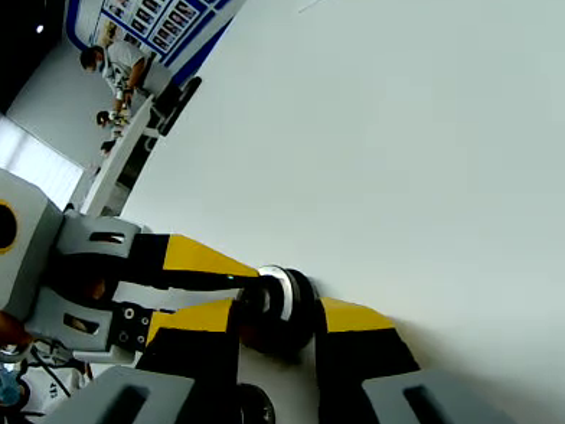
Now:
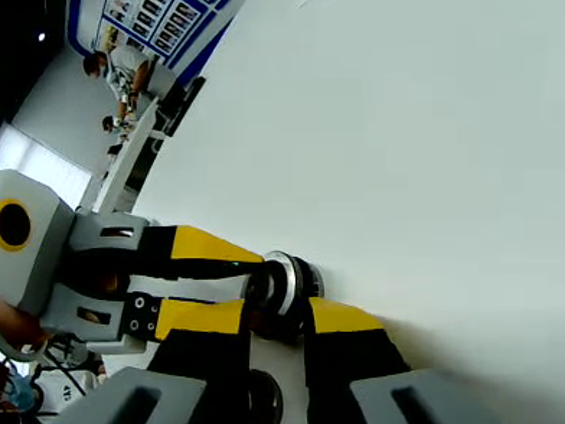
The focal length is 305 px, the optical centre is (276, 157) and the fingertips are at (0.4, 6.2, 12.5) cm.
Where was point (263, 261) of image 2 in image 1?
[258, 275]
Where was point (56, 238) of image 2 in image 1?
[44, 241]
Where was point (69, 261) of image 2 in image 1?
[57, 264]
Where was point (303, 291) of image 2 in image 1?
[301, 303]
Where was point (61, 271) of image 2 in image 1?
[48, 274]
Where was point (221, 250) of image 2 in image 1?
[215, 262]
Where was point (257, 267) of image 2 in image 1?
[252, 281]
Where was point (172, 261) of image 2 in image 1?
[163, 272]
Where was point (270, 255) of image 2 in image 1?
[265, 270]
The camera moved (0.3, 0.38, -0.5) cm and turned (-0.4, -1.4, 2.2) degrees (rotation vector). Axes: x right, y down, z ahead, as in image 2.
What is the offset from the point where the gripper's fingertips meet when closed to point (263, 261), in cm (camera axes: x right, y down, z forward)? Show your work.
In image 1: (258, 275)
Lens distortion: too large to triangulate
Depth by eye ≈ 13.9 cm
Right of the camera ≈ -0.6 cm
Down from the camera ≈ 5.0 cm
From the fingertips = (right, down, depth) − fingertips = (-0.6, 5.0, 13.9) − (0.4, 6.2, 12.5) = (-1.0, -1.2, 1.4) cm
Between the fingers? maybe
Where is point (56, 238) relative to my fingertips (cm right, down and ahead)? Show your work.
In image 1: (44, 241)
Lens distortion: too large to triangulate
Depth by eye ≈ 13.7 cm
Right of the camera ≈ -12.6 cm
Down from the camera ≈ 4.7 cm
From the fingertips = (right, down, depth) − fingertips = (-12.6, 4.7, 13.7) − (0.4, 6.2, 12.5) = (-13.0, -1.5, 1.2) cm
Between the fingers? no
